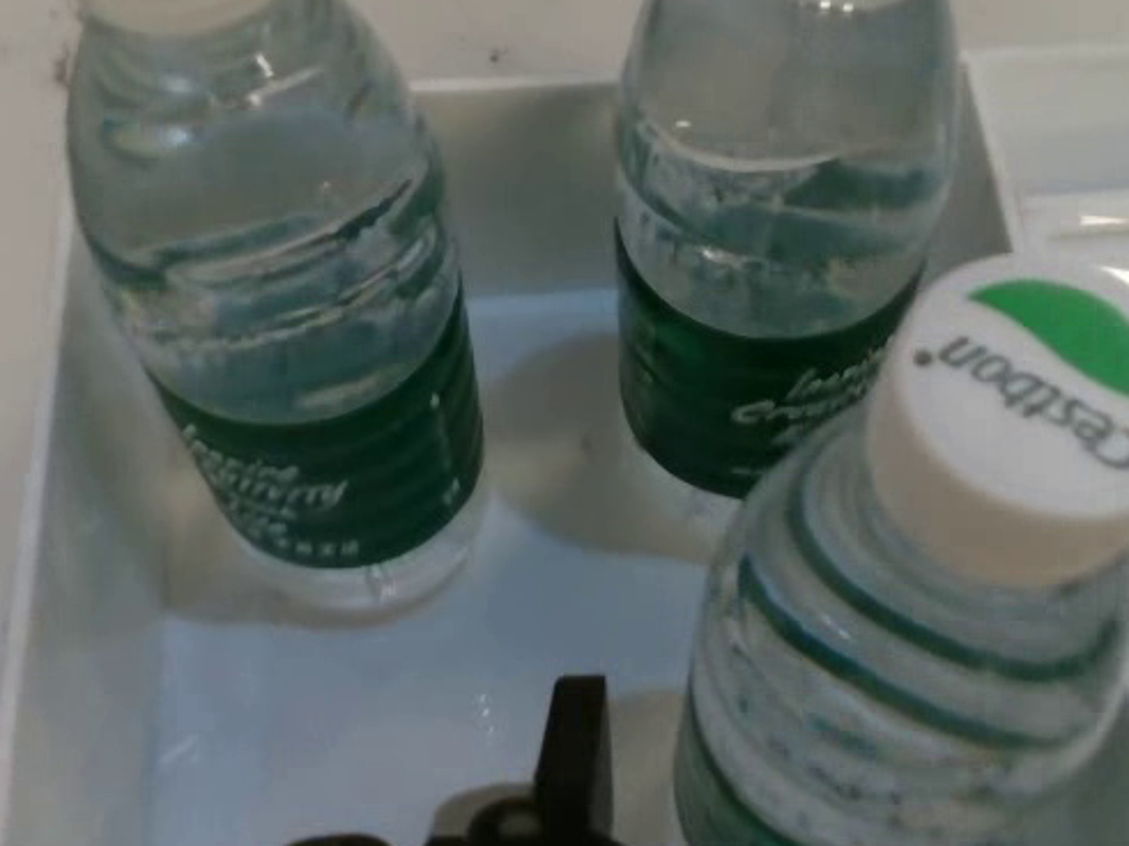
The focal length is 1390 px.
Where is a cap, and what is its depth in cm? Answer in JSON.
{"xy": [1035, 410], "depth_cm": 13.7}
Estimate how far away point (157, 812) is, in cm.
30.2
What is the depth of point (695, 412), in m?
0.276
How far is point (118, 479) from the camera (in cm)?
29.8
